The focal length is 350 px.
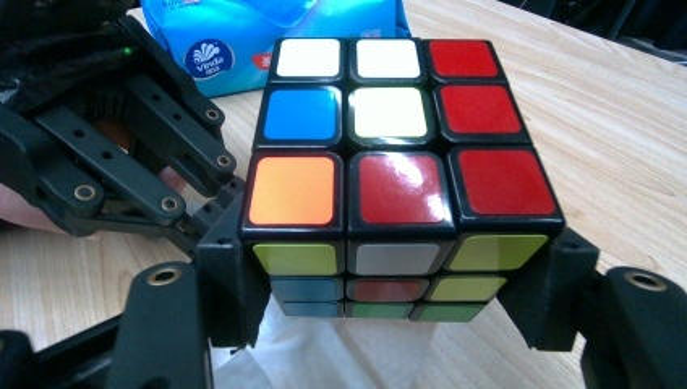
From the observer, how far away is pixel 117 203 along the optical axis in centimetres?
10.9

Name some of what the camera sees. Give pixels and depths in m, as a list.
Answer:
- cube [389, 162]: 0.061 m
- wipe [324, 359]: 0.149 m

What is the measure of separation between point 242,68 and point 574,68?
0.29 meters

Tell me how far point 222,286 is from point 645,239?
227mm

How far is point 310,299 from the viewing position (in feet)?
0.26

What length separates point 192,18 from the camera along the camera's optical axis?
24.0 cm

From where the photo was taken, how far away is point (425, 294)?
7.6 centimetres

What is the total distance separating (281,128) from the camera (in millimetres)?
65

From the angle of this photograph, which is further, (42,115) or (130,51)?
(130,51)

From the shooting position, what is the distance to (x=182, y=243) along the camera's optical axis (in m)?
0.12

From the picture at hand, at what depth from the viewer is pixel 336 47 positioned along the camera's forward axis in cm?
7.8

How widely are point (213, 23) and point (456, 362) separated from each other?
254 millimetres

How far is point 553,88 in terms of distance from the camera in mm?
297

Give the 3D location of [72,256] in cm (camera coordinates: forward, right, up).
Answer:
(18.2, -14.1, -3.2)

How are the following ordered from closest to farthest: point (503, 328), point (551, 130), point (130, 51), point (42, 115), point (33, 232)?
point (42, 115), point (130, 51), point (503, 328), point (33, 232), point (551, 130)

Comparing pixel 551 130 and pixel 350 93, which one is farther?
pixel 551 130

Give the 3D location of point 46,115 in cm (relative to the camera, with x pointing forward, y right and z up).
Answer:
(10.2, -8.6, 2.3)

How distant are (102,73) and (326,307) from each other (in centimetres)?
10.7
